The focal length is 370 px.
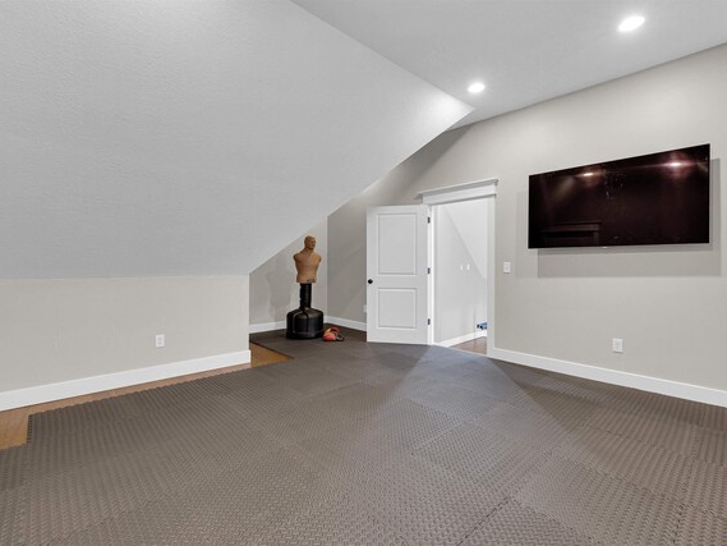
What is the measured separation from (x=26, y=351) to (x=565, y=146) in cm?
515

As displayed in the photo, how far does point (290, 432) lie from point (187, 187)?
199 cm

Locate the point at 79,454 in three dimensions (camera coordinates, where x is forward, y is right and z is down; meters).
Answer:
(2.19, -1.66, 1.06)

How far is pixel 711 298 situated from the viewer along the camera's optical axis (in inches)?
112

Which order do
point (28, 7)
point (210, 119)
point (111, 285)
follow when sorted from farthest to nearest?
point (111, 285)
point (210, 119)
point (28, 7)

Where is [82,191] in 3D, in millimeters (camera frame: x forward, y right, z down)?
(2557, -1920, -559)

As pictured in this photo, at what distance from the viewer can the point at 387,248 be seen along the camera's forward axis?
5.12 metres

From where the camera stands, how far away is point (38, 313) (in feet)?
10.1

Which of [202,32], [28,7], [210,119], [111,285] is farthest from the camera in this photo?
[111,285]

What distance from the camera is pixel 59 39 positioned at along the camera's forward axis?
6.10 ft

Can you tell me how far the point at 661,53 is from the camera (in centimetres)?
289

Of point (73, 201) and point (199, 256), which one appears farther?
point (199, 256)

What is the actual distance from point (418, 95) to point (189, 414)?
3.31 metres

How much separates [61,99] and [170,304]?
2136 mm

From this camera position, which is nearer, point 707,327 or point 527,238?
point 707,327

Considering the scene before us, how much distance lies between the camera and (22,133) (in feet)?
6.93

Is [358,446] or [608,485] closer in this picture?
[608,485]

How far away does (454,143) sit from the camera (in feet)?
15.3

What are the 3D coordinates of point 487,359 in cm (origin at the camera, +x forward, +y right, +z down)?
(421, 143, 100)

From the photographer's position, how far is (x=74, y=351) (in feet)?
10.6

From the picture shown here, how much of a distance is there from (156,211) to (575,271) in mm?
3823

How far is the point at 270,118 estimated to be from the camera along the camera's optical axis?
2.75m

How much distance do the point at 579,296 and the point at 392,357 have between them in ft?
6.80
